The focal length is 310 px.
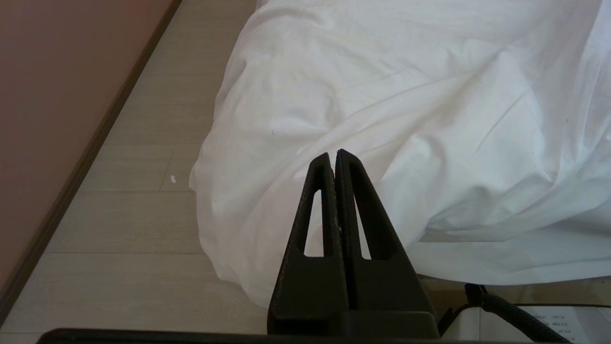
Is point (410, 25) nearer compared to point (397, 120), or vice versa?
point (397, 120)

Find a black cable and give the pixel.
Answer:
(506, 311)

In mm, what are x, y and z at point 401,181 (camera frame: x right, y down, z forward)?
(58, 3, 189)

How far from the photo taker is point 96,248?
873 millimetres

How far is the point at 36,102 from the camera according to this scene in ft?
2.83

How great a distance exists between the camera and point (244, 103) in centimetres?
34.3

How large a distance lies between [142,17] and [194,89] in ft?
1.41

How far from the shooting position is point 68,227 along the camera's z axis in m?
0.92

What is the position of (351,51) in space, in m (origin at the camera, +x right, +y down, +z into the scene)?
(0.046, -0.126, 0.315)

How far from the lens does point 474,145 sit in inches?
7.21

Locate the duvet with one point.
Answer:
(295,120)

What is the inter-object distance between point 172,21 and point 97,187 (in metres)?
1.03

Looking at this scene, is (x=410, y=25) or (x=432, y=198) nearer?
(x=432, y=198)

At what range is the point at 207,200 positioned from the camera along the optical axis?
0.38m

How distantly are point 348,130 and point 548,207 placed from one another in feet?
0.48

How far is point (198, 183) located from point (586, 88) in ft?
1.31

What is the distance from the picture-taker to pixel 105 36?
44.42 inches

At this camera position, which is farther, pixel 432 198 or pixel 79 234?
pixel 79 234

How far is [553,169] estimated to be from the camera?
0.18 metres
